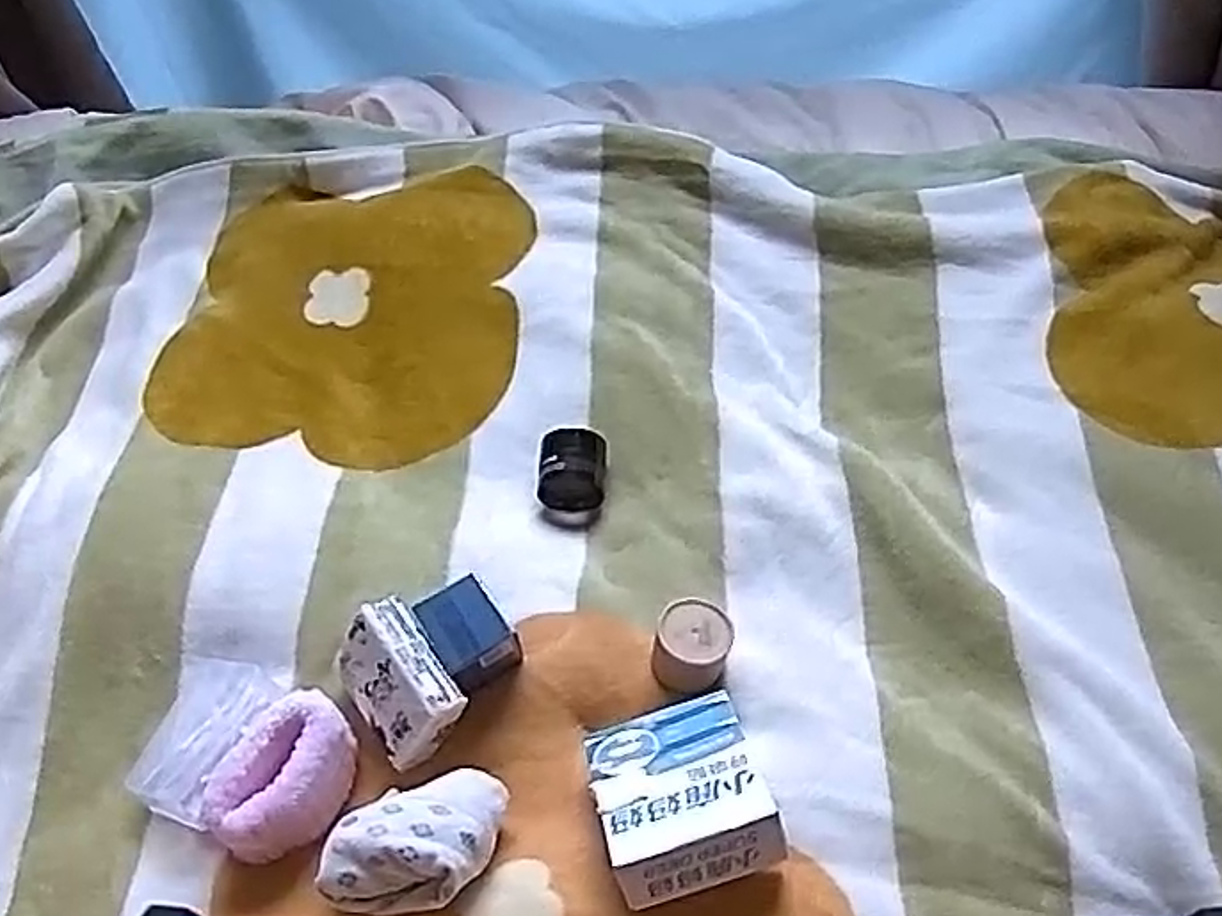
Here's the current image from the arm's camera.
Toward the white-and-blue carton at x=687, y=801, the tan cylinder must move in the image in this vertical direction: down.
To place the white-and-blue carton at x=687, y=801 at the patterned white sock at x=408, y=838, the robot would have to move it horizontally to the left in the image.
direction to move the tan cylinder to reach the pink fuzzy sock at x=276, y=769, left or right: left
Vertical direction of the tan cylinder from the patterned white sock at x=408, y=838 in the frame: up
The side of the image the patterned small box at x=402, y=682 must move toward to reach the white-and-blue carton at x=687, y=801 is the right.
